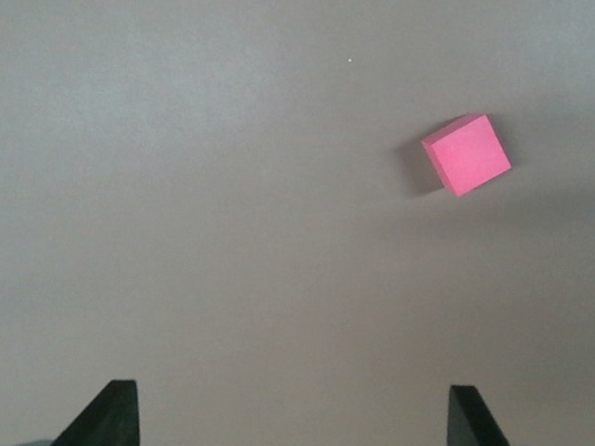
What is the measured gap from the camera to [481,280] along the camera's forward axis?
59.0cm

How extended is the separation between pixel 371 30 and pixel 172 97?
22.2 centimetres

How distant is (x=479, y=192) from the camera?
568mm

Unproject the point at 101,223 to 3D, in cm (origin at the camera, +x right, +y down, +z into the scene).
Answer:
(-22.1, 0.1, 60.9)

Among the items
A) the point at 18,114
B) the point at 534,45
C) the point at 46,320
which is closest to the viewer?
the point at 534,45

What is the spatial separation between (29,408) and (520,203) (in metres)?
0.64

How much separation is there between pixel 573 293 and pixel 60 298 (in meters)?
0.59

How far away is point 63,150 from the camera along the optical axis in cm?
59.4

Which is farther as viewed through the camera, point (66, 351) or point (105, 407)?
point (66, 351)

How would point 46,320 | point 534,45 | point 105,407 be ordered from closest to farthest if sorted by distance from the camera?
point 105,407
point 534,45
point 46,320

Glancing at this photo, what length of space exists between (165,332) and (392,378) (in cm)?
27.5

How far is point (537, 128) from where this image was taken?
0.55 metres

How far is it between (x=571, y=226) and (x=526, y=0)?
24.7cm

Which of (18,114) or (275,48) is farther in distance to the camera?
(18,114)

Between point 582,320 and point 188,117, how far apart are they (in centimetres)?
50.0

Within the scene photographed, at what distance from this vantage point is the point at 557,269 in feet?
1.90

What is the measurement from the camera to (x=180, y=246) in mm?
608

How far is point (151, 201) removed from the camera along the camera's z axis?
59.9cm

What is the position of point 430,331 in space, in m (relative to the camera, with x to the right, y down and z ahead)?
(0.155, 0.126, 0.608)

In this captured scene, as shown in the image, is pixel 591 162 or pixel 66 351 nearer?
pixel 591 162

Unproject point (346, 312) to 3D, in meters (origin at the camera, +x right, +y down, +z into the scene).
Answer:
(0.057, 0.103, 0.610)

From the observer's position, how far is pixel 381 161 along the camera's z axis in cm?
56.9

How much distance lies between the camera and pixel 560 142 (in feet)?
1.80
